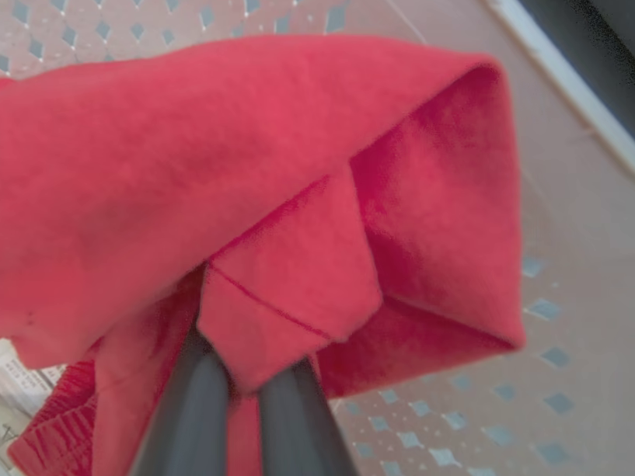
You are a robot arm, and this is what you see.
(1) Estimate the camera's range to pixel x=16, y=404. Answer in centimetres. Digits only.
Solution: 13.6
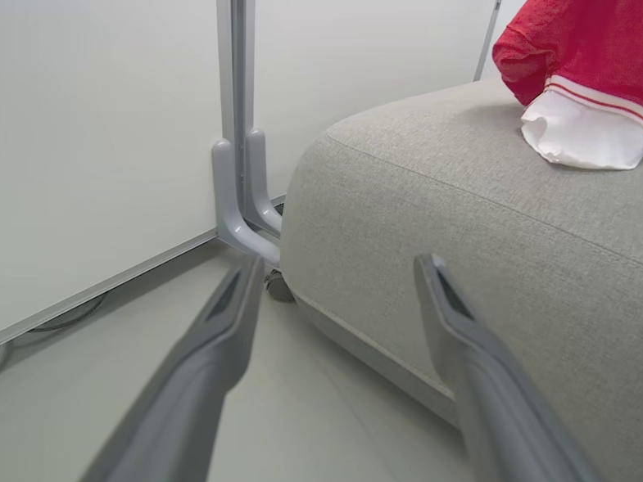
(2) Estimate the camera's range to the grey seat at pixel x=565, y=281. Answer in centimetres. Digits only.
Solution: 30.9
